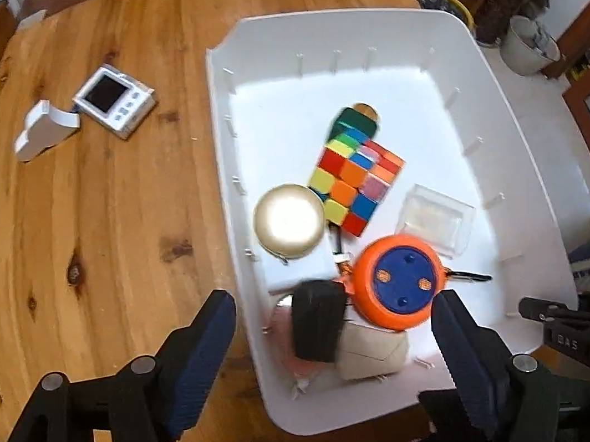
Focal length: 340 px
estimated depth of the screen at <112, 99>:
28.3 cm
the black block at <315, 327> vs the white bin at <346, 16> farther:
the white bin
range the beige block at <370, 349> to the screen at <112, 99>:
33.6 cm
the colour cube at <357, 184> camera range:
24.2 cm
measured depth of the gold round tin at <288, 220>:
24.7 cm
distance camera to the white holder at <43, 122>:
24.5 cm
